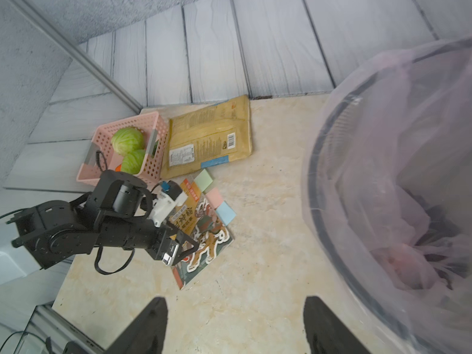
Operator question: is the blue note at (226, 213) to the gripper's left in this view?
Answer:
yes
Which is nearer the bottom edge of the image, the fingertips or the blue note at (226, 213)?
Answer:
the fingertips
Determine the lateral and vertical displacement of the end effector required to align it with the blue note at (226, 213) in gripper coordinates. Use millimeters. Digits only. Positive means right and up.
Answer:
[-25, -198]
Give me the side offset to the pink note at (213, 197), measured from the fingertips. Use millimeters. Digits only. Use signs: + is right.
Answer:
-58
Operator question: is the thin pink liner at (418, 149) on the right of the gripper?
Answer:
yes
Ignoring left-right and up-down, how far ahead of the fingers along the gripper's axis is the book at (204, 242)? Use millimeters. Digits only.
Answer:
308
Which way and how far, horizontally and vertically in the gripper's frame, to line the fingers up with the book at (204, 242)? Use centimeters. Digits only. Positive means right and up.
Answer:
[-7, -25]
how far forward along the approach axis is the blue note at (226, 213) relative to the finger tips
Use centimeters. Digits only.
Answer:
34
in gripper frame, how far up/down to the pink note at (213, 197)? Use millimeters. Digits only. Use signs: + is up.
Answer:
-181
